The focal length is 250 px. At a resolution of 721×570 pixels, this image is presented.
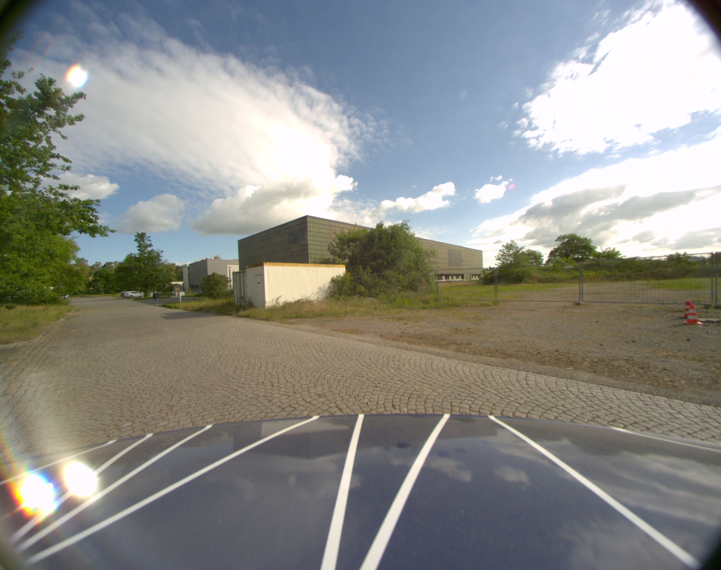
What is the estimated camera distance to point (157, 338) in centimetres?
888

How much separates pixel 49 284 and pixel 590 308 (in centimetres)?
2281

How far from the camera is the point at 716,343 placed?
5.54 m

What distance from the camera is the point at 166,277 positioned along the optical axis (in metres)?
54.9

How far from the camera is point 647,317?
8.44 meters

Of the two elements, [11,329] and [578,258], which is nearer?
[11,329]

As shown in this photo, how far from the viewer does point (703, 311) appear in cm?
907

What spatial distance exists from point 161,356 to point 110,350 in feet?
8.16

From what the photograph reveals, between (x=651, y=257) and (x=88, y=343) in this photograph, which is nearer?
(x=88, y=343)

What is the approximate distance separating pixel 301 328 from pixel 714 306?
16.7 metres

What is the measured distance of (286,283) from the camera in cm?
1491

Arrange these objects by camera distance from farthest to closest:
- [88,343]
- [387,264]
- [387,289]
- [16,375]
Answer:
1. [387,264]
2. [387,289]
3. [88,343]
4. [16,375]

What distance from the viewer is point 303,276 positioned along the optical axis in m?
15.7

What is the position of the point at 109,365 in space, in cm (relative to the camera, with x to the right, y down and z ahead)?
(-586, 180, 587)

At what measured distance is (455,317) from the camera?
10446mm

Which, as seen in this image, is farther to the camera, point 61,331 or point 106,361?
point 61,331

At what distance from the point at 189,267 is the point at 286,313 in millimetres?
79724

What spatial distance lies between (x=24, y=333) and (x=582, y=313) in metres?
21.7

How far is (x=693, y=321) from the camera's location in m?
7.21

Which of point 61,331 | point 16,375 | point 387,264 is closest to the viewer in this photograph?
point 16,375

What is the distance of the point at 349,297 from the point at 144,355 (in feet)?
37.5

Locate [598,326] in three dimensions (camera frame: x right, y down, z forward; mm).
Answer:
(7100, 1159, 7598)

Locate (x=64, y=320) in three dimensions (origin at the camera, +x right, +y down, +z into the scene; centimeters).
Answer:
(-1835, 202, 1563)
